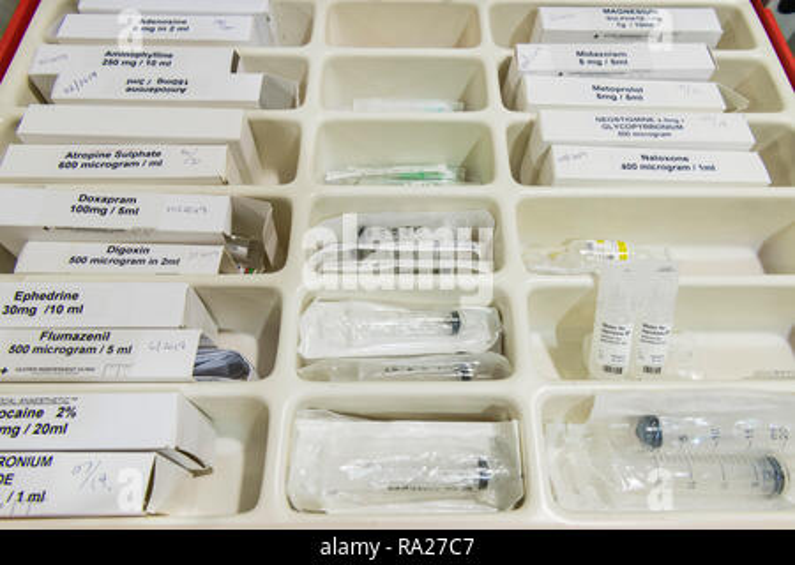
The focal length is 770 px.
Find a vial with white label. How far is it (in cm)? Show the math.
Location: (613, 322)
Edge pixels: (608, 378), (619, 263)
Span in pixels = √((619 - 608)² + (378 - 263)²) = 116 px
Actual span ≈ 6.5 cm
Depth = focal length · actual span / span in pixels = 770 · 6.5 / 116 = 43.1 cm
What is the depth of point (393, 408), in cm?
42.6
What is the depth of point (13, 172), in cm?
46.2
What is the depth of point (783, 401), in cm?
41.4
